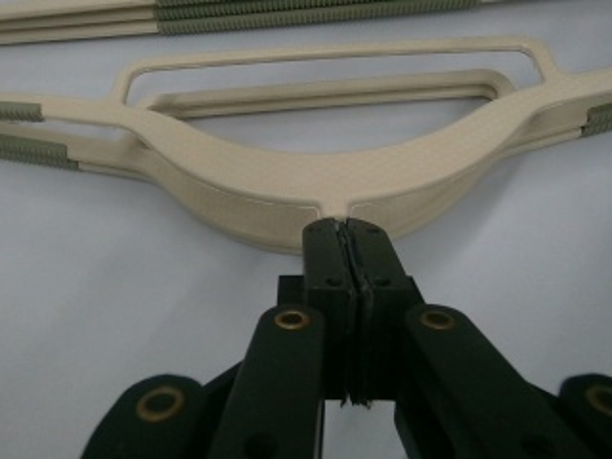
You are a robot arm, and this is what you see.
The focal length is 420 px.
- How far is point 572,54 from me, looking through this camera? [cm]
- 17.8 cm
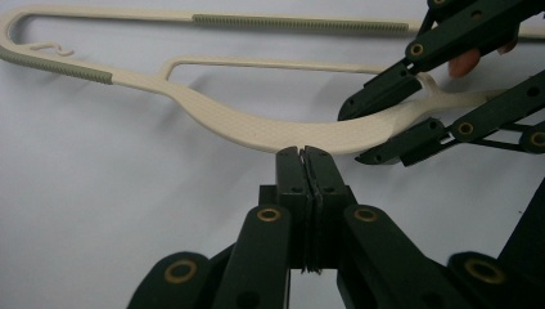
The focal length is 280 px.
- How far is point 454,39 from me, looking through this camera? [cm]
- 11.8 cm
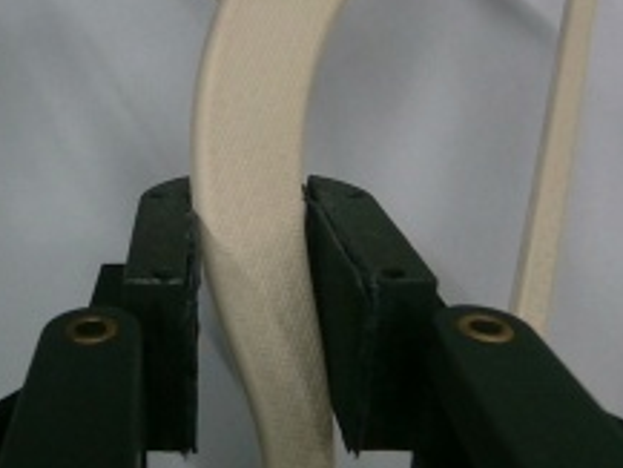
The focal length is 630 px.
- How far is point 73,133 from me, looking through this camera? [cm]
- 13.1 cm
